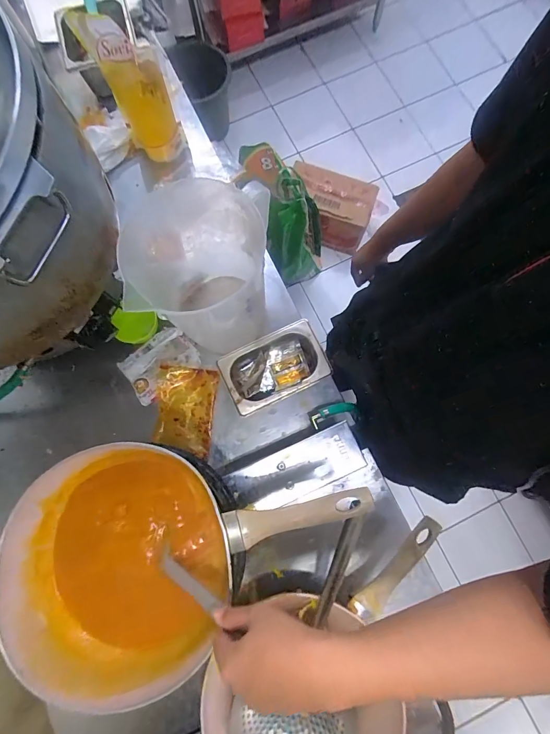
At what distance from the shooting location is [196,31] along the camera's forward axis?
4.916 feet

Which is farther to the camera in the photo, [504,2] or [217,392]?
[504,2]

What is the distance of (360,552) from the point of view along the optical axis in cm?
63.8

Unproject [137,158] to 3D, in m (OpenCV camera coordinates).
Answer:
(-0.304, -0.460, 0.791)

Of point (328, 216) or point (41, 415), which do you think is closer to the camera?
point (41, 415)

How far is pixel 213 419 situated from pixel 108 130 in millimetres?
622

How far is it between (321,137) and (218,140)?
466 millimetres

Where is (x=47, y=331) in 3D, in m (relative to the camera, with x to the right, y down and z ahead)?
(-0.337, -0.053, 0.532)

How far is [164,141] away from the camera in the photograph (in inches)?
29.93

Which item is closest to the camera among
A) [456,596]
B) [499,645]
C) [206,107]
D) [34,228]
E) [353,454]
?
[499,645]

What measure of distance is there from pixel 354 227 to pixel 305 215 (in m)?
0.422

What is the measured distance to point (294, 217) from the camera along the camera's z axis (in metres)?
1.084

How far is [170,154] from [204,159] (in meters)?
0.070

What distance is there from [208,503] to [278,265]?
0.940 m

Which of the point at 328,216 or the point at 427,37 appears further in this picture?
the point at 427,37

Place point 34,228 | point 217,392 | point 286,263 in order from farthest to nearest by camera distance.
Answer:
1. point 286,263
2. point 217,392
3. point 34,228

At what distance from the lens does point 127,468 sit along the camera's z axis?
1.724 ft

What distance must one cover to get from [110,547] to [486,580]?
1.549 ft

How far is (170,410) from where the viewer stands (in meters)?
0.683

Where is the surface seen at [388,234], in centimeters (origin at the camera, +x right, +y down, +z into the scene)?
(21.6, -25.2, 68.0)

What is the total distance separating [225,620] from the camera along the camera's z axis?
398 millimetres

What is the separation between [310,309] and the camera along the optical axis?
62.28 inches

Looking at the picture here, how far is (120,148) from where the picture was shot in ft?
2.504
